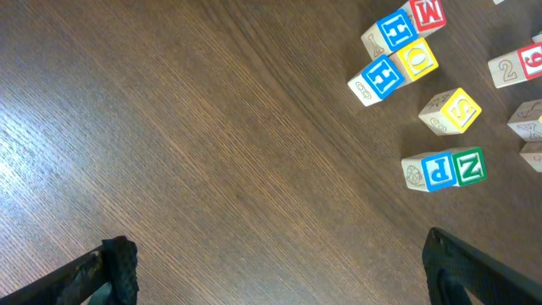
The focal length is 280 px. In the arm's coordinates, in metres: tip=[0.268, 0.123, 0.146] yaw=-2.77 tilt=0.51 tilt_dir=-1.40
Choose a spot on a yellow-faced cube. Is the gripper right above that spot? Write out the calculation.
Yellow-faced cube: pixel (452, 110)
Spot straight below the gripper: (249, 197)
Error right in the picture ≈ 0.178 m
Error up in the picture ≈ 0.081 m
Picture right, in the arm's axes = (cos(yaw), sin(yaw)) = (cos(-2.77), sin(-2.77)) = (-0.932, -0.363)
Picture up, in the arm's axes = (-sin(yaw), cos(yaw)) = (0.363, -0.932)
Move = error right × picture right + error up × picture up = 0.178 × (-0.932, -0.363) + 0.081 × (0.363, -0.932) = (-0.136, -0.140) m
Target = tip + move = (0.268, 0.123) + (-0.136, -0.140) = (0.132, -0.017) m
Length of the move = √((-0.136)² + (-0.140)²) = 0.195 m
Lined up (within 0.02 m)? 0.195 ≥ 0.02, so no
